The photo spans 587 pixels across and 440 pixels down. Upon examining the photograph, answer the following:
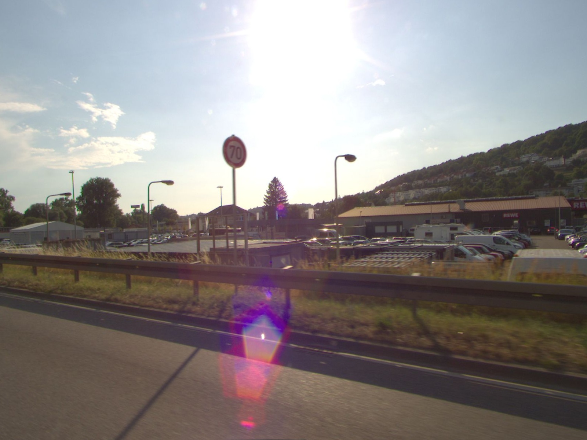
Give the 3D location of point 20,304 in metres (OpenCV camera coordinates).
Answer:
(-5.58, 1.65, 7.01)

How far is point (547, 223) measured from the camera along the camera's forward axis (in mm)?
76242

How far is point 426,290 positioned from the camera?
468 centimetres

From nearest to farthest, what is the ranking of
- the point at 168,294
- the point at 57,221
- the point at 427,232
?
1. the point at 168,294
2. the point at 427,232
3. the point at 57,221

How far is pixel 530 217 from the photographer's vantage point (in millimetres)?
77710

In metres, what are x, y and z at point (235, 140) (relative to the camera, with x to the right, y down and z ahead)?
(-1.15, -1.52, 7.09)

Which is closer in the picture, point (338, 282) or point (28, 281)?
point (338, 282)

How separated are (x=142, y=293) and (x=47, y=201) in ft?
63.7

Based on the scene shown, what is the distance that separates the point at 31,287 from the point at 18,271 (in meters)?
3.28

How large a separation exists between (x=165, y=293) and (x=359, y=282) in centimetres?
407

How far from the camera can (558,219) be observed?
75328 mm

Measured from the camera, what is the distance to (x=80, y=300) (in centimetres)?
710

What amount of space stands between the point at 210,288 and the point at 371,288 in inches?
190

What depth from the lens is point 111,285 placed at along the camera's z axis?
327 inches

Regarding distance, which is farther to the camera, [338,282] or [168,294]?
[168,294]

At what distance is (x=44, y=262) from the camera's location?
8.69 meters

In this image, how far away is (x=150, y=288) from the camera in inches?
316

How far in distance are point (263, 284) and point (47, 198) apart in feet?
71.9

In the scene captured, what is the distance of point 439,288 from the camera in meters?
4.61

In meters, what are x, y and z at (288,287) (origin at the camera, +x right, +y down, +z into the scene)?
(-0.08, 1.00, 5.52)

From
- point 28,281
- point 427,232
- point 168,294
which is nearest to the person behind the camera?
point 168,294

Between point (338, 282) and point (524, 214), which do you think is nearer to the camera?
point (338, 282)

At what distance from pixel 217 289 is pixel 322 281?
399cm
